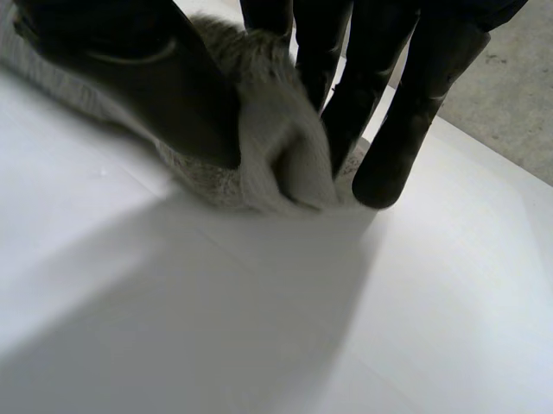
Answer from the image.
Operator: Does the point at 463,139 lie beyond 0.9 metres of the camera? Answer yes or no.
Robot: No.
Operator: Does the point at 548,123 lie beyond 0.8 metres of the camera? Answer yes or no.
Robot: No.
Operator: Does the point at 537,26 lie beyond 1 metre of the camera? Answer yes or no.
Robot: No.
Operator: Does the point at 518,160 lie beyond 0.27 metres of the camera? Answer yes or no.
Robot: Yes.
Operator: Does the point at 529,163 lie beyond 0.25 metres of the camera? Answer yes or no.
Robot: Yes.
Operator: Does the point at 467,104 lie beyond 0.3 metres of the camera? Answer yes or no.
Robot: Yes.
